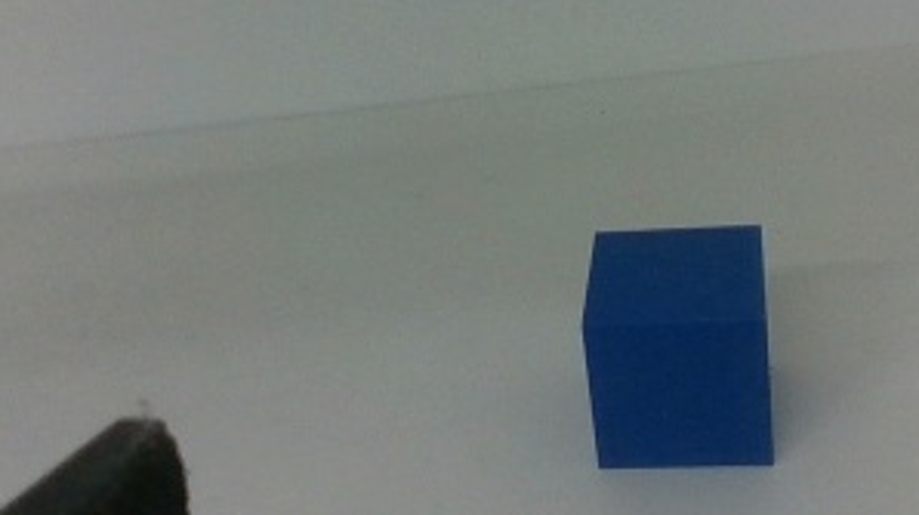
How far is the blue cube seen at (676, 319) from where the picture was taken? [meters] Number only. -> 0.367
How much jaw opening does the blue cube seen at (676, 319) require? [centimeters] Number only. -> 4.7
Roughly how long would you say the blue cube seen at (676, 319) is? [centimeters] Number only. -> 6.7
